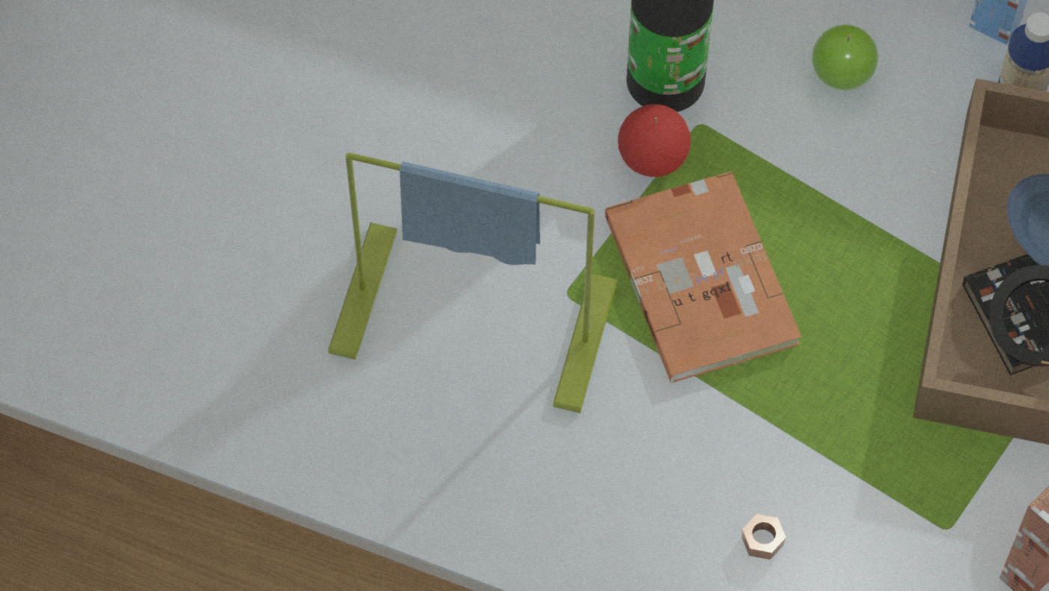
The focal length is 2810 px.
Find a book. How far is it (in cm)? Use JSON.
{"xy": [702, 277], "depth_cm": 300.5}
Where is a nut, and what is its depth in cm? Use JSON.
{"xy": [767, 526], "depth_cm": 288.0}
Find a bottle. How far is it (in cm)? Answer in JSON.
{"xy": [1028, 55], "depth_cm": 304.4}
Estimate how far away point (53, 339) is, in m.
2.991
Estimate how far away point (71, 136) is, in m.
3.107
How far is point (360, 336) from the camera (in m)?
2.981
